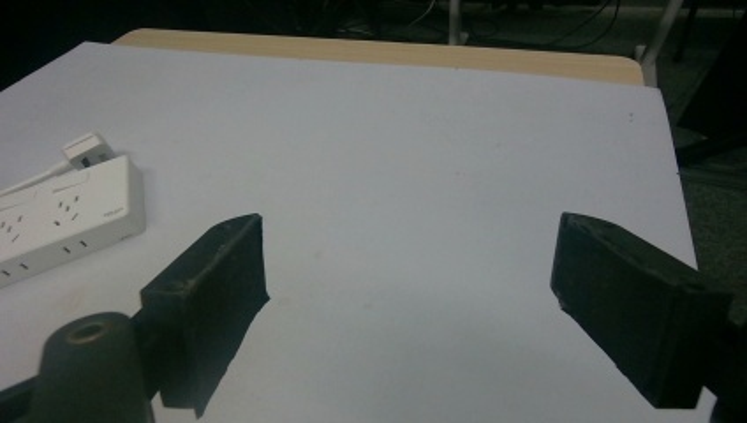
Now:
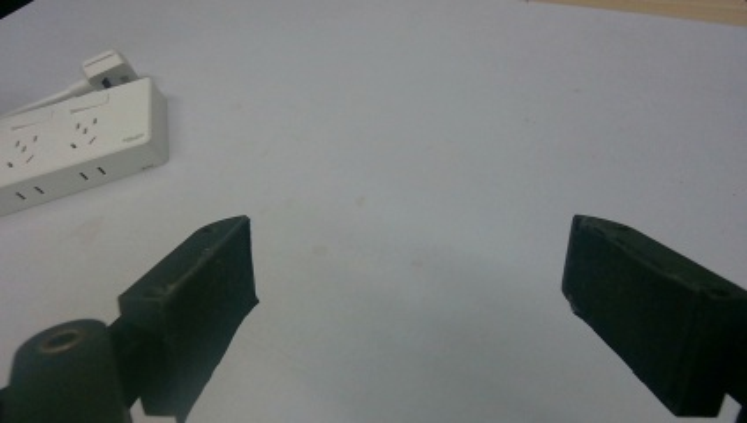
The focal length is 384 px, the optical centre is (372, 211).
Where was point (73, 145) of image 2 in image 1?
[56, 222]
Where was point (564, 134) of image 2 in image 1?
[488, 183]
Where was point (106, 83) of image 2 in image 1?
[86, 162]
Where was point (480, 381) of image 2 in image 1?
[423, 402]
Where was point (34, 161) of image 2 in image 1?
[20, 239]
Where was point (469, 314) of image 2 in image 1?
[413, 345]
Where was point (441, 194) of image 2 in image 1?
[387, 243]
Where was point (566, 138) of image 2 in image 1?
[490, 186]
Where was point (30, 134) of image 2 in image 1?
[15, 215]
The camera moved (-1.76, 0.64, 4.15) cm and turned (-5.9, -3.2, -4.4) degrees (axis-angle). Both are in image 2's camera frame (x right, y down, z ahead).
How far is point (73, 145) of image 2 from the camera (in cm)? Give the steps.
In image 1: (56, 222)
Lens distortion: small
Without the rotation = (56, 222) rotated by (5.9, 3.2, 4.4) degrees = (90, 160)
Shift in x = 90 - 73 = 17 px
Pixels from centre = 90 - 372 = -282 px
Depth = (focal length · move right - pixels from centre · move ahead) / shift = (384 · (-1.76) - (-282) · 4.15) / 17 = (-675.84 - (-1170.3)) / 17 = 494.46 / 17 = 29.1 cm
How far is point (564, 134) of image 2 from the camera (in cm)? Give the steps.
In image 1: (488, 183)
Lens distortion: small
Without the rotation = (488, 183) rotated by (5.9, 3.2, 4.4) degrees = (517, 152)
Shift in x = 517 - 564 = -47 px
Pixels from centre = 517 - 372 = 145 px
Depth = (focal length · move right - pixels from centre · move ahead) / shift = (384 · (-1.76) - 145 · 4.15) / (-47) = (-675.84 - 601.75) / (-47) = -1277.59 / (-47) = 27.2 cm
